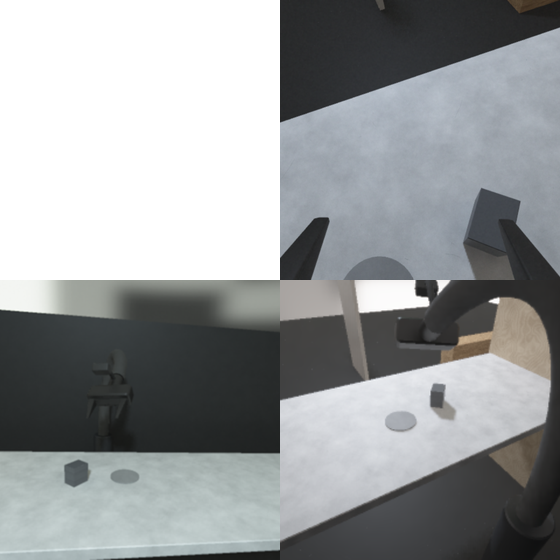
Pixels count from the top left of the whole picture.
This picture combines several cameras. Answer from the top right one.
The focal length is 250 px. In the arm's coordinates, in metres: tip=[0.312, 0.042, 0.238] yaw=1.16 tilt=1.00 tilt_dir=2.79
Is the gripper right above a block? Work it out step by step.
Block: at (487, 221)
Where the gripper would land if lowered straight down: (430, 249)
Offset right in the picture ≈ 0.063 m
Offset up in the picture ≈ 0.022 m
Picture right, in the arm's axes = (cos(yaw), sin(yaw)) = (cos(1.16), sin(1.16)) = (0.399, 0.917)
Picture up, in the arm's axes = (-sin(yaw), cos(yaw)) = (-0.917, 0.399)
Move = offset right × picture right + offset up × picture up = 0.063 × (0.399, 0.917) + 0.022 × (-0.917, 0.399) = (0.005, 0.067) m
Goal = tip + move = (0.312, 0.042) + (0.005, 0.067) = (0.317, 0.109) m
Length of the move = √(0.005² + 0.067²) = 0.067 m
Lined up (within 0.02 m)? 0.067 ≥ 0.02, so no
